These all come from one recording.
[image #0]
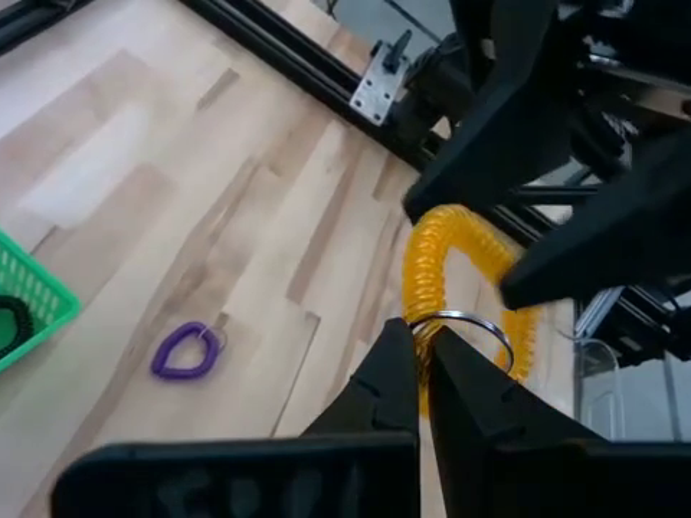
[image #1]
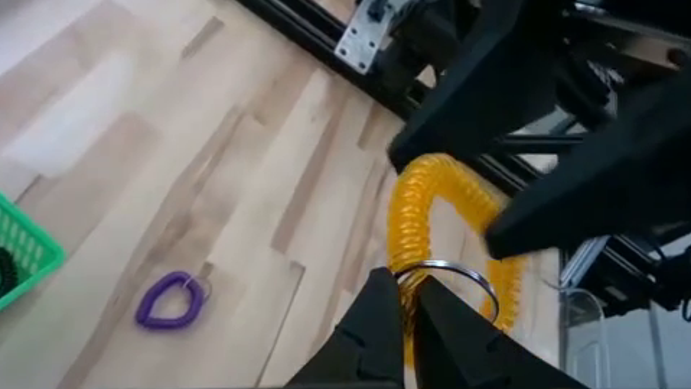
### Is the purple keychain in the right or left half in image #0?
Left.

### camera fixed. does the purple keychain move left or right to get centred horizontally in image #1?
Right.

